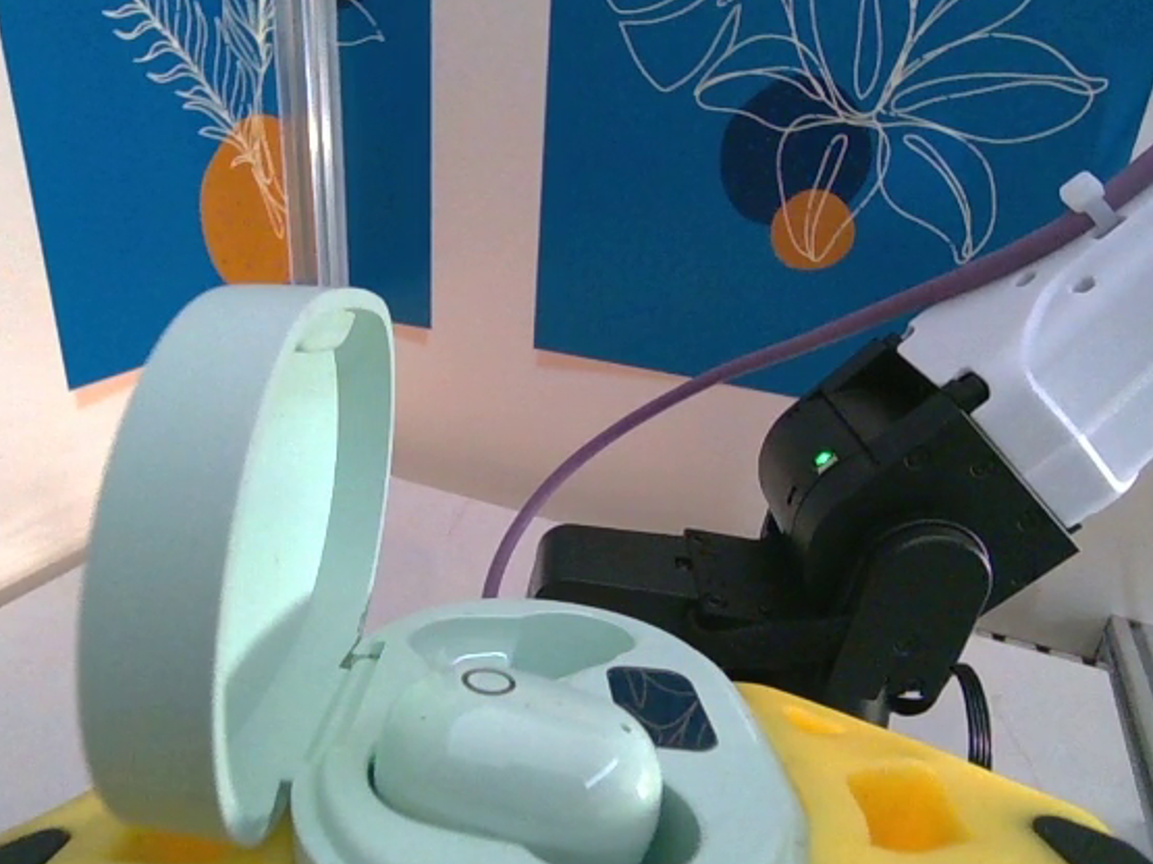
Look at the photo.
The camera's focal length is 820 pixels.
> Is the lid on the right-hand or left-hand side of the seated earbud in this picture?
left
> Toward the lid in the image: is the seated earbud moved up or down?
up
